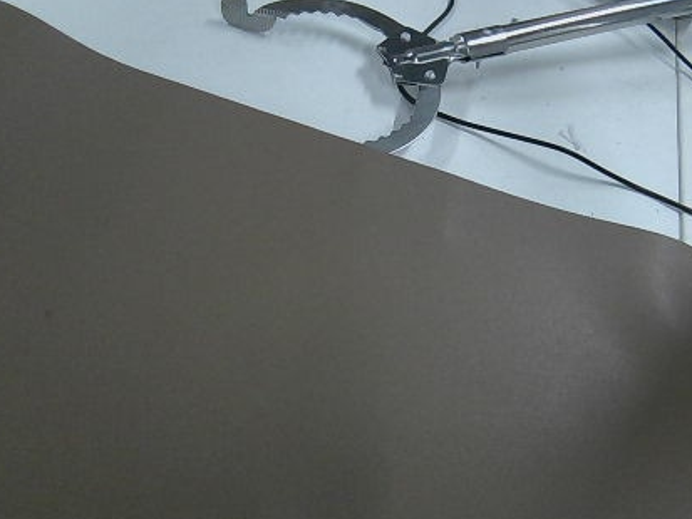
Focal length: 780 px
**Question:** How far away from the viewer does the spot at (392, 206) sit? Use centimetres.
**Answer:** 31.2 centimetres

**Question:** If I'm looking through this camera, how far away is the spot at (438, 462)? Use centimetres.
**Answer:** 25.3 centimetres

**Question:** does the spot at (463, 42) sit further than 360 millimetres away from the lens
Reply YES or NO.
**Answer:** YES

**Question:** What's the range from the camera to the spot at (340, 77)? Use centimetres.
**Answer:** 50.1 centimetres

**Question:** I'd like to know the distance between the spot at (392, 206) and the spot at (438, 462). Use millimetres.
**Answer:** 107 millimetres

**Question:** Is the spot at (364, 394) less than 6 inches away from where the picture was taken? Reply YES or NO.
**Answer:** NO

